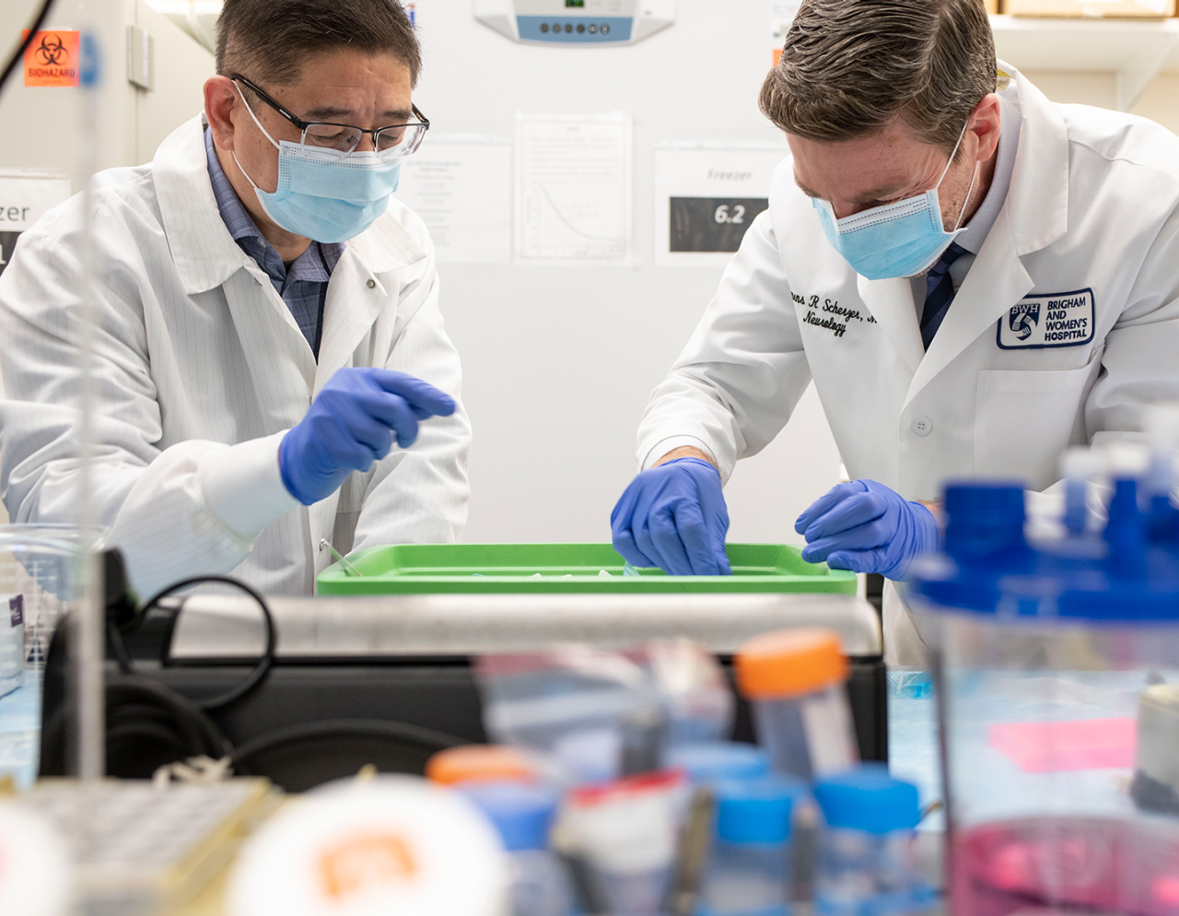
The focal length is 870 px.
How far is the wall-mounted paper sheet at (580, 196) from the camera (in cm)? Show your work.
Endpoints: (572, 115), (572, 261)
Actual size ≈ 35.1 cm
Size in pixels = 261 − 115 = 146 px
Distance = focal length × actual size / size in pixels = 870 × 35.1 / 146 = 209.2 cm
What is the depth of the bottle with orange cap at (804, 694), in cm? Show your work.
Endpoints: (780, 631), (822, 772)
Actual size ≈ 6.6 cm
Size in pixels = √((822 − 780)² + (772 − 631)²) = 147 px
Distance = focal length × actual size / size in pixels = 870 × 6.6 / 147 = 39.1 cm
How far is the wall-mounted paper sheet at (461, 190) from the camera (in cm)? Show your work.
Endpoints: (456, 135), (456, 262)
Actual size ≈ 30.4 cm
Size in pixels = 262 − 135 = 127 px
Distance = focal length × actual size / size in pixels = 870 × 30.4 / 127 = 208.3 cm
